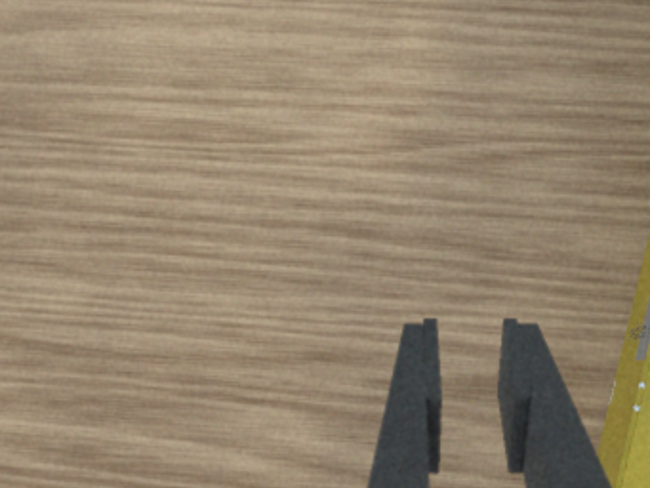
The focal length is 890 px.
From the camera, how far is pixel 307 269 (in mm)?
220

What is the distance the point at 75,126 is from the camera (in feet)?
0.768

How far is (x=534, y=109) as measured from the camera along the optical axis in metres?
0.218

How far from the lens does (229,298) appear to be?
8.72 inches

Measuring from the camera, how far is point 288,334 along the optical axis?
0.716 feet

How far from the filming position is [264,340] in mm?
219
